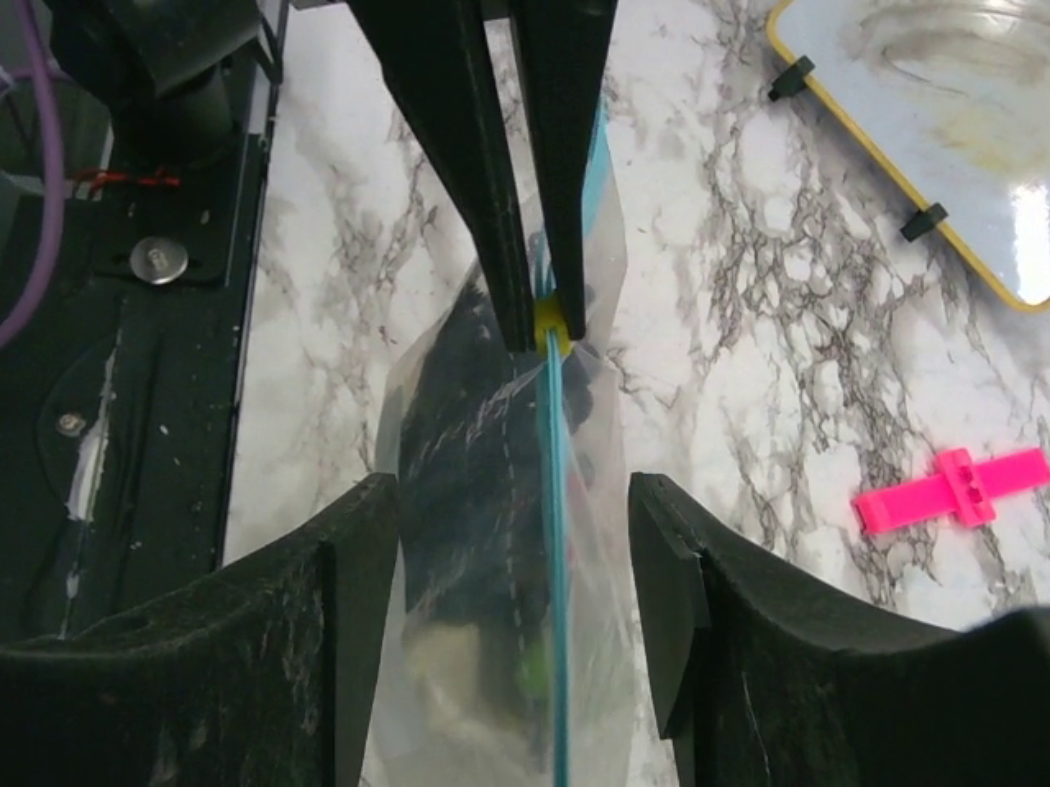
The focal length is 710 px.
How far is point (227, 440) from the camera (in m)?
0.376
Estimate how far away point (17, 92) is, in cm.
41.2
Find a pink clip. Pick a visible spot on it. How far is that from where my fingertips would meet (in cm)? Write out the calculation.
Where the fingertips would meet: pixel (515, 486), depth ≈ 14.9 cm
Pink clip: pixel (960, 491), depth ≈ 45.3 cm
Ahead = object depth - fingertip depth = 45.3 - 14.9 = 30.4 cm
Right of the fingertips ≈ 27.1 cm
Down from the fingertips ≈ 4.1 cm
Total distance = √(ahead² + right² + down²) = √(30.4² + 27.1² + 4.1²) = 40.9 cm
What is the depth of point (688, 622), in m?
0.093
